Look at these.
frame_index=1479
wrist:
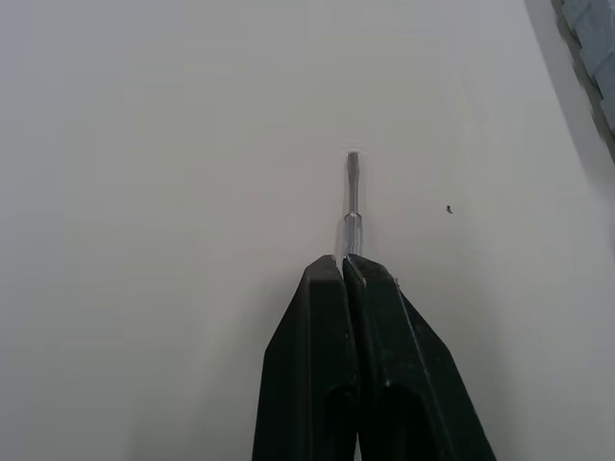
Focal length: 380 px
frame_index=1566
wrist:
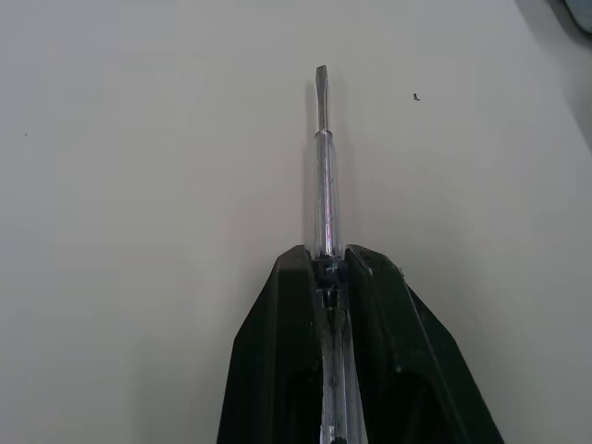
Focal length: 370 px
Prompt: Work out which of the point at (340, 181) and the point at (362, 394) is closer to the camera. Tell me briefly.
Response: The point at (362, 394) is nearer the lens.

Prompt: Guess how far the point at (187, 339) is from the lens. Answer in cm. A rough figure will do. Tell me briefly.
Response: 9 centimetres or so.

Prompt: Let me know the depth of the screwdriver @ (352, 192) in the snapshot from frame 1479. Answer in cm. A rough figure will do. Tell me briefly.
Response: It's 12 centimetres away.

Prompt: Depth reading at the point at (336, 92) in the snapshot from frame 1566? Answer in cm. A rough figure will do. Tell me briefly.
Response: I'd estimate 12 centimetres.

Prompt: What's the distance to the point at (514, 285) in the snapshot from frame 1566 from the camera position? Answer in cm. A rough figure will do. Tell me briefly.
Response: It's roughly 10 centimetres from the lens.

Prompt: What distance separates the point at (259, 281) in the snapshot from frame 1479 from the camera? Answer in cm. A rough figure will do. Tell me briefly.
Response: 11 centimetres, roughly.

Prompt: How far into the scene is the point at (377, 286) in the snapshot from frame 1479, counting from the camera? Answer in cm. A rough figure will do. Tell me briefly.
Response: 7 centimetres, roughly.

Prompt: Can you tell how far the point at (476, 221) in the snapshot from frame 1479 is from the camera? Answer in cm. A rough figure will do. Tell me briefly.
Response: 12 centimetres.

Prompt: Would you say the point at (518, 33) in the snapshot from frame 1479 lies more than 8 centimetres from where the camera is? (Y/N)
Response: Y

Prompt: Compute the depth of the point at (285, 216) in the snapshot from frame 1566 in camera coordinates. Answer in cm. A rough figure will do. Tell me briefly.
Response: It's about 10 centimetres away.

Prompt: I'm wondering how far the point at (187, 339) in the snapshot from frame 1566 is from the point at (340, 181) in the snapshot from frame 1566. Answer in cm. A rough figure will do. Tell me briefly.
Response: Close to 6 centimetres.

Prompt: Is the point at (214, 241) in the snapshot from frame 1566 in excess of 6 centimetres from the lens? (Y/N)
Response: Y

